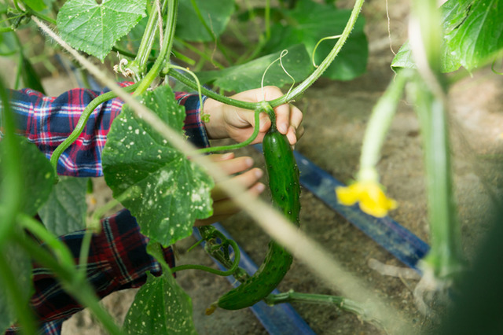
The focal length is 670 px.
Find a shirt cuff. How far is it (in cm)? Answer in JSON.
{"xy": [128, 250], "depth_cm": 83.2}
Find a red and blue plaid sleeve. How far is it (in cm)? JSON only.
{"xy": [96, 130], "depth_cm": 82.3}
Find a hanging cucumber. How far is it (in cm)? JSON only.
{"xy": [284, 204], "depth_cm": 71.4}
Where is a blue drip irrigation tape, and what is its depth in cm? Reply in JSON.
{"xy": [360, 219], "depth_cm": 100.3}
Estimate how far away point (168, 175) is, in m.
0.618
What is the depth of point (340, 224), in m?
1.027
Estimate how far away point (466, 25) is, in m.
0.636
